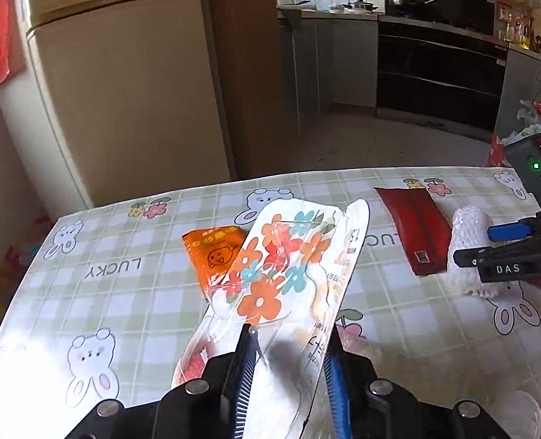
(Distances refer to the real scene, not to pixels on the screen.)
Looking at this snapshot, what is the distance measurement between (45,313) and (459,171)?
71.6 cm

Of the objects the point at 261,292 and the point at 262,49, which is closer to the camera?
the point at 261,292

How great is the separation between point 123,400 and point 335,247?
0.246m

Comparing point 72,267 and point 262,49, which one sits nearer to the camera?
point 72,267

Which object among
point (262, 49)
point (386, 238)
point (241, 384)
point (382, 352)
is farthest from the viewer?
point (262, 49)

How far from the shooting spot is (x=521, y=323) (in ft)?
0.738

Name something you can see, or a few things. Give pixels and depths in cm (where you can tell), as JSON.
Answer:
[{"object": "fridge", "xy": [119, 92], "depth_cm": 53.2}, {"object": "small clear lid", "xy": [518, 417]}, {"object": "floral plastic package", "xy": [284, 281], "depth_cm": 14.5}]

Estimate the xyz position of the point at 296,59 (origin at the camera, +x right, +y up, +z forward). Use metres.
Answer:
(0.120, 0.822, 1.371)

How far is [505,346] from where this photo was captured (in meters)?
0.211

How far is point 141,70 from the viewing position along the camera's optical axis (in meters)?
0.563

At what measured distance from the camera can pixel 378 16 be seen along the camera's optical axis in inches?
61.35

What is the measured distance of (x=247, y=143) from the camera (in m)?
0.964

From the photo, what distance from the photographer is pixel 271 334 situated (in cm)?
12.7

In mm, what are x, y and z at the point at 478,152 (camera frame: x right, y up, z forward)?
(1351, 484, 1591)

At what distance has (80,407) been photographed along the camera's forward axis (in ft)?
0.694

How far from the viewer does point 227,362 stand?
0.092 meters

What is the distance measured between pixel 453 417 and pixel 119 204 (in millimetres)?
558

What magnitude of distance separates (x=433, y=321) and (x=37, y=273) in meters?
0.567
